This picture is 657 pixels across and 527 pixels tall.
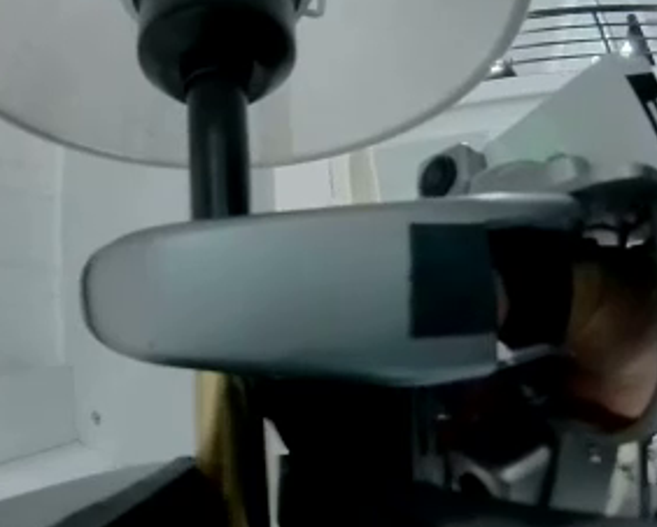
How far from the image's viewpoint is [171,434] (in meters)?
0.23

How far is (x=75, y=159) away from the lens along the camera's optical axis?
0.27m

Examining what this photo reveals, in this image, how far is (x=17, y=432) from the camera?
209 mm

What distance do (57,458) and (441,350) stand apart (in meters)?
0.35

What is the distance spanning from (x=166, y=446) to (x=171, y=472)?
18.7 centimetres

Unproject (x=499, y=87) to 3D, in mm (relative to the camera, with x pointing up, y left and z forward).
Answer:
(1767, -1807, 3418)

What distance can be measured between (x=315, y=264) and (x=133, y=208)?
0.25 metres

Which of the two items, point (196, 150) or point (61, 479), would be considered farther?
point (61, 479)

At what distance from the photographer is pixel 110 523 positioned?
51 millimetres

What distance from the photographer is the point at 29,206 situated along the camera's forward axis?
0.815 feet

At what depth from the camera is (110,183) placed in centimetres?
25.5

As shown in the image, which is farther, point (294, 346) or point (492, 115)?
point (492, 115)

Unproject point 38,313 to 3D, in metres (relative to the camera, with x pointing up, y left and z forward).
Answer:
(-0.046, 0.265, 0.250)

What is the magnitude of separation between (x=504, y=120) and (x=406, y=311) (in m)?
4.11

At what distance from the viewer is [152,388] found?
23.3 cm

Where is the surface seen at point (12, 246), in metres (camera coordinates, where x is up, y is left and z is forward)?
(0.020, 0.278, 0.231)

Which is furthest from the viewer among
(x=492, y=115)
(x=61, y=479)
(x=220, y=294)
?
(x=492, y=115)

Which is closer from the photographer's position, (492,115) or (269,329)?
(269,329)

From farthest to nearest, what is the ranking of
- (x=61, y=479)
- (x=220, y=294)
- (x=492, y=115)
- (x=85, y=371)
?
(x=492, y=115) > (x=85, y=371) > (x=61, y=479) > (x=220, y=294)

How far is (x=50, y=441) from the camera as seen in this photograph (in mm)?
234

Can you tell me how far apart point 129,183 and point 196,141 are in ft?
0.71

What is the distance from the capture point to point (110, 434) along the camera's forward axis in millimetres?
243
